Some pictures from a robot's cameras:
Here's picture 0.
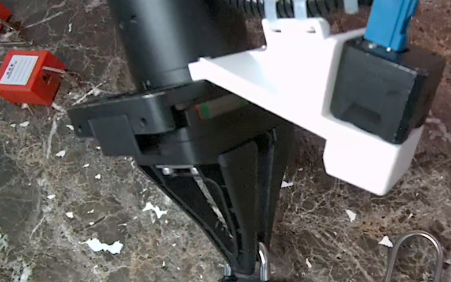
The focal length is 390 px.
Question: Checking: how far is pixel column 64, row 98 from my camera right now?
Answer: 39.5 centimeters

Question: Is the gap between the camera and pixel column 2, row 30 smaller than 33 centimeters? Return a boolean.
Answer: false

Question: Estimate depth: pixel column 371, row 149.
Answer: 13.3 centimeters

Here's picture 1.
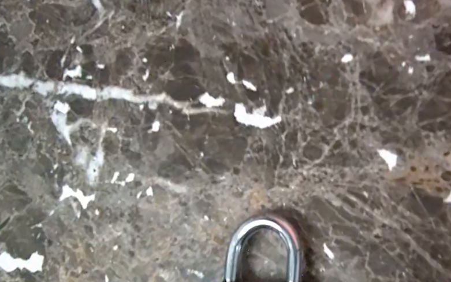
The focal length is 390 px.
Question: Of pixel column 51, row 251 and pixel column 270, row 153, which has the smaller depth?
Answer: pixel column 270, row 153

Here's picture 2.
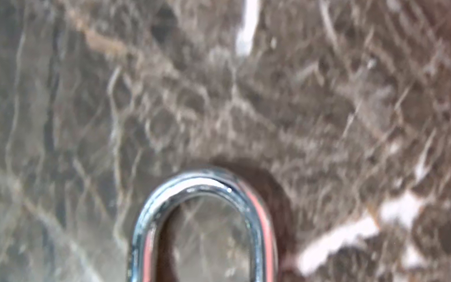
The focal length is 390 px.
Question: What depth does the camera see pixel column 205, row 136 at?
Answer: 11.0 centimeters

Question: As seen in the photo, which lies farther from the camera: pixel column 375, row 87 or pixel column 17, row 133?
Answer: pixel column 17, row 133

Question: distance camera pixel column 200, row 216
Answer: 10.6 centimeters

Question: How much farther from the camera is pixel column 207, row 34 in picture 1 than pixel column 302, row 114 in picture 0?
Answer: 4.2 centimeters

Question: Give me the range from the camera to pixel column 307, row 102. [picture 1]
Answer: 15.8 centimeters

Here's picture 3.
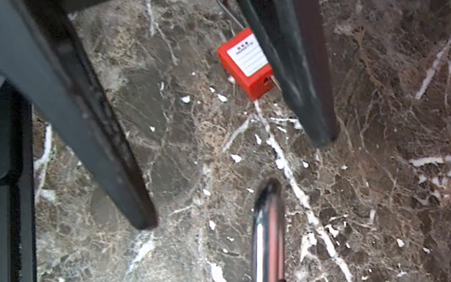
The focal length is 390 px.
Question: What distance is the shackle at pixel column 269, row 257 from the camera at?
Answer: 9.3 centimeters

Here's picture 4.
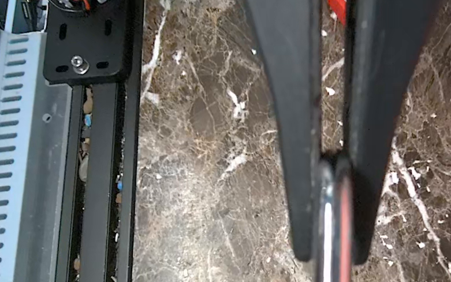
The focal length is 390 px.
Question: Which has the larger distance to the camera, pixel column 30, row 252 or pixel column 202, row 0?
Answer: pixel column 202, row 0

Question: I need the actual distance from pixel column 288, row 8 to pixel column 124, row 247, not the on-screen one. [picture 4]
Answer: 28.6 centimeters

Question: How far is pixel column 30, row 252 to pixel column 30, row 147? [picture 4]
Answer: 8.4 centimeters

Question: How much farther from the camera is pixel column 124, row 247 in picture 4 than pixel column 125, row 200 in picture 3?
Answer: 22.2 centimeters

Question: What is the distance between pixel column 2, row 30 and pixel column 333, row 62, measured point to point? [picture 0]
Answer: 41.9 centimeters

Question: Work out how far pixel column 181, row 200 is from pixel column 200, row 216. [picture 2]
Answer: 0.7 centimeters

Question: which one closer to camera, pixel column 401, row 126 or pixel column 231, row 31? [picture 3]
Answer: pixel column 401, row 126

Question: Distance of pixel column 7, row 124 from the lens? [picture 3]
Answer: 38.2 centimeters

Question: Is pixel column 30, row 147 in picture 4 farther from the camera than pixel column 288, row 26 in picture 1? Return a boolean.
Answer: true

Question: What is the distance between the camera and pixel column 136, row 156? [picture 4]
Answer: 35.5 centimeters

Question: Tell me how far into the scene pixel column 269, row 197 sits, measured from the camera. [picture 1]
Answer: 15.7 centimeters

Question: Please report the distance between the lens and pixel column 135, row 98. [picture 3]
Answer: 37.6 centimeters

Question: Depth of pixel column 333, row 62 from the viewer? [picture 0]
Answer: 13.8 centimeters

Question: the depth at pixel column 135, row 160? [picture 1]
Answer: 19.1 centimeters

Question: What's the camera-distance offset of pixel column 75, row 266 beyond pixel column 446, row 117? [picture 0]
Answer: 6.9 centimeters

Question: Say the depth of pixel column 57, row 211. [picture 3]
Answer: 34.7 centimeters

